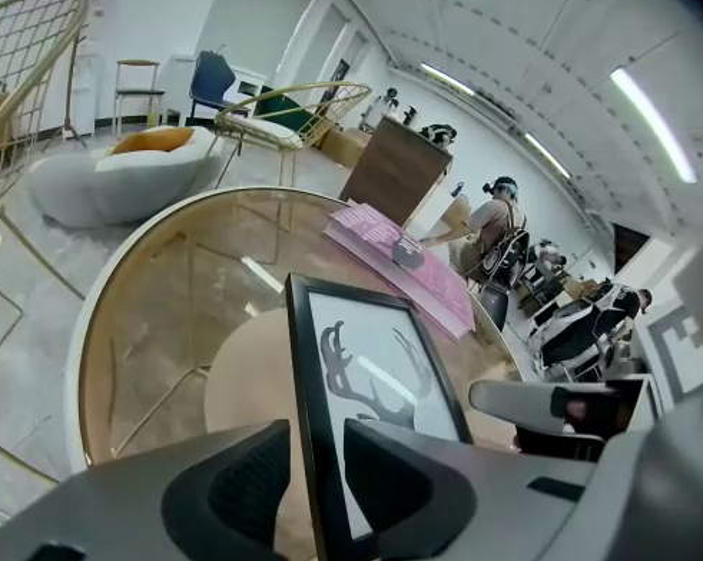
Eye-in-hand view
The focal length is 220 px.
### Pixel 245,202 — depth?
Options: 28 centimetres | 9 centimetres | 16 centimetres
28 centimetres

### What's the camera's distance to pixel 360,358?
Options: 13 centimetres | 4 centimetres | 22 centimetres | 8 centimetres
13 centimetres

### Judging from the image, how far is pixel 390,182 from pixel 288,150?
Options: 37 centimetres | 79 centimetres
79 centimetres

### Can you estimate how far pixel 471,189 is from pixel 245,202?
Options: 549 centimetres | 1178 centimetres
549 centimetres

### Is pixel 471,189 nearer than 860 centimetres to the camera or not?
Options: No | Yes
Yes

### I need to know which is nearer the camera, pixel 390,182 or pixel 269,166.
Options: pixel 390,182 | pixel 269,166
pixel 390,182

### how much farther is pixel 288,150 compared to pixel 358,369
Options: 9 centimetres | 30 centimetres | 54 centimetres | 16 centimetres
54 centimetres

